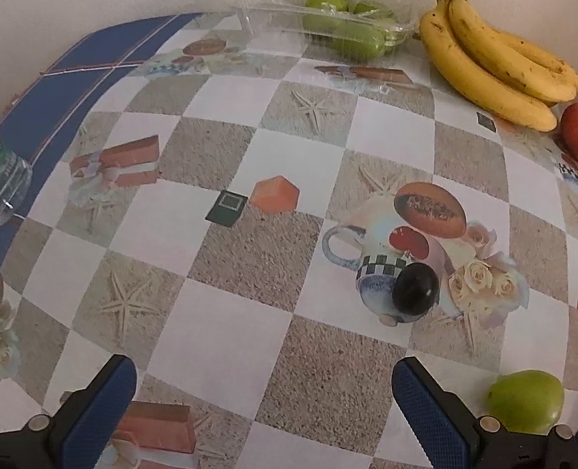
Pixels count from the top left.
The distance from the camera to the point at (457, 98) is 9.8 in.
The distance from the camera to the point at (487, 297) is 6.4 in.
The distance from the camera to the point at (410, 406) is 3.5 in.
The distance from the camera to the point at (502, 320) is 6.1 in.
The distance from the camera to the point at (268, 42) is 11.7 in.
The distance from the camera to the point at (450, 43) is 8.8 in.
